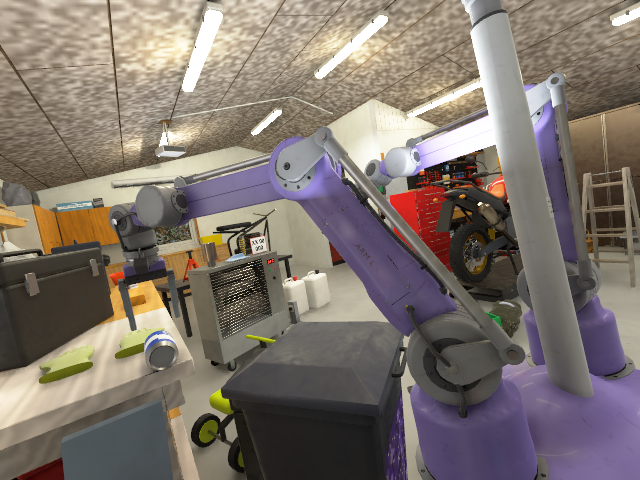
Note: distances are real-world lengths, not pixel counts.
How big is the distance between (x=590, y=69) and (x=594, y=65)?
0.253ft

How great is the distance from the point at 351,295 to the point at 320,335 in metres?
3.40

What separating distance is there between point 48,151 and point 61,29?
2533 millimetres

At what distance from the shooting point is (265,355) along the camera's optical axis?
90.4 cm

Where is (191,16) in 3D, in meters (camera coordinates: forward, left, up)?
(2.139, 0.899, 1.563)

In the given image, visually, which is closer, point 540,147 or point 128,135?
point 540,147

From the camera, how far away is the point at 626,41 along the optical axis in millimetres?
3162

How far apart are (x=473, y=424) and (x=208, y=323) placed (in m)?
2.58

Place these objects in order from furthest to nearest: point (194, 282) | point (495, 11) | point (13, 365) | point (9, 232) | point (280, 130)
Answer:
point (280, 130) > point (9, 232) > point (194, 282) > point (13, 365) > point (495, 11)

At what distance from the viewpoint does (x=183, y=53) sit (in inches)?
101.04

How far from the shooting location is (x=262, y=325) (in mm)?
2936

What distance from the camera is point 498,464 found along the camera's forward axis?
364 millimetres

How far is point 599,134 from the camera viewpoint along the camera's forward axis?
174.20 inches

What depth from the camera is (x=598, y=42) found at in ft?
10.51

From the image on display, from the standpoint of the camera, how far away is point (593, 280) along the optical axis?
0.51 meters

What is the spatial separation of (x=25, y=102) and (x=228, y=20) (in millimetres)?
1815

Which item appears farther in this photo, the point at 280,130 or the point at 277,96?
the point at 280,130

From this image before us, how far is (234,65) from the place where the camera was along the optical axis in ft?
10.13

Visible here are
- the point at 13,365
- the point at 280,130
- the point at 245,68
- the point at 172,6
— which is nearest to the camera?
the point at 13,365

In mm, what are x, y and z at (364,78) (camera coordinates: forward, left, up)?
(4124, -600, 2178)

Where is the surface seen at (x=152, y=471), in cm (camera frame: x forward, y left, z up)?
(62.1, 34.0, -47.0)

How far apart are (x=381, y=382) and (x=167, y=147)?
406.8 centimetres

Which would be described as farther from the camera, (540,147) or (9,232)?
(9,232)
